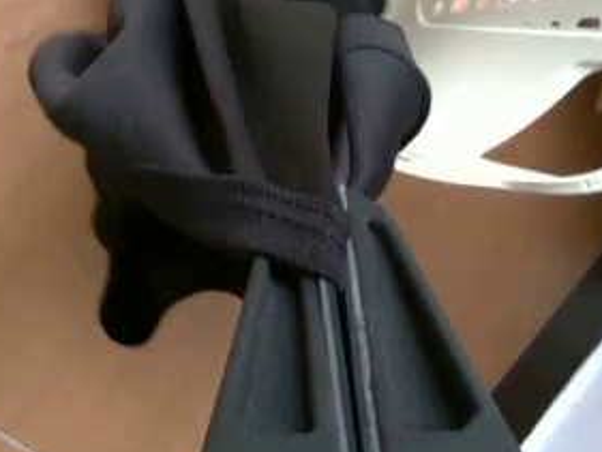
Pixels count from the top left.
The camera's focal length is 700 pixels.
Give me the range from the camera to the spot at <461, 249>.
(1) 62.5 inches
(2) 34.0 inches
2
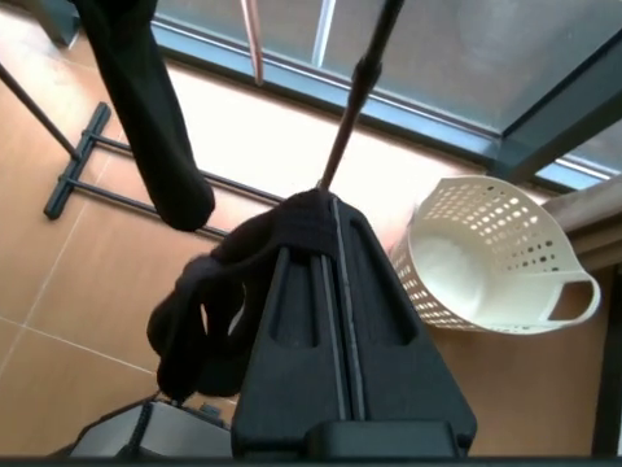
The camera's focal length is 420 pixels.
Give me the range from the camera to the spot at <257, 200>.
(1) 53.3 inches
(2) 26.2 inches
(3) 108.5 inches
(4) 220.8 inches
1
